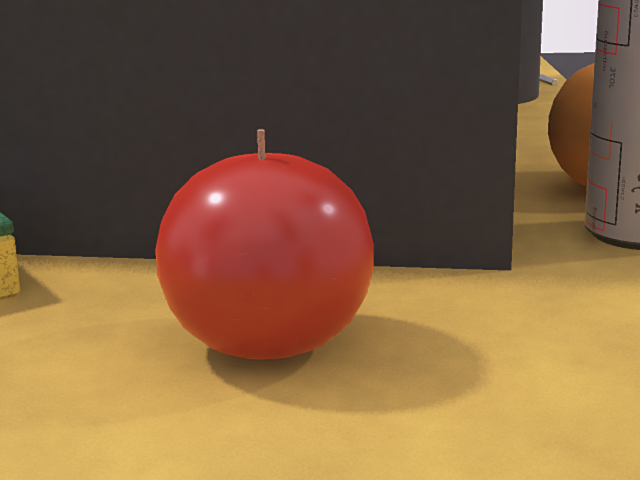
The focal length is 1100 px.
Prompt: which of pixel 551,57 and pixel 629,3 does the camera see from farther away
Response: pixel 551,57

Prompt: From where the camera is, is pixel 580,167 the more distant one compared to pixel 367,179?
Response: yes

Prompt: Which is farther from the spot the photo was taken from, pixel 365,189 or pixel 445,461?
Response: pixel 365,189

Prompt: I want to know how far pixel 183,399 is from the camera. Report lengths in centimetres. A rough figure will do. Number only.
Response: 37

